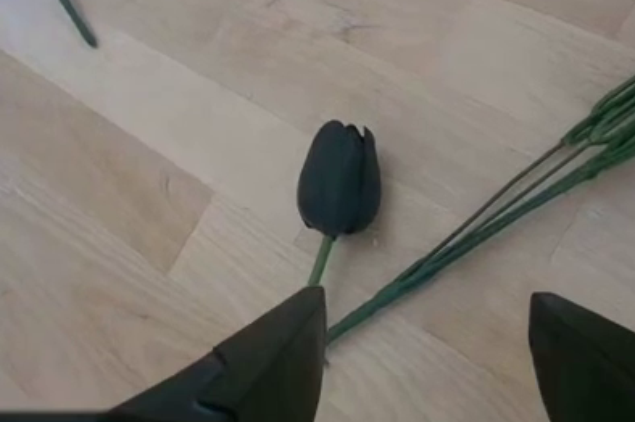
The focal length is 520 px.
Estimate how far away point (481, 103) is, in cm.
22.4
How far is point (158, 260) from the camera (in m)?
0.26
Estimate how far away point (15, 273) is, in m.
0.28
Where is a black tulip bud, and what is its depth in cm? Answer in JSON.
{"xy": [340, 179], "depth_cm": 20.4}
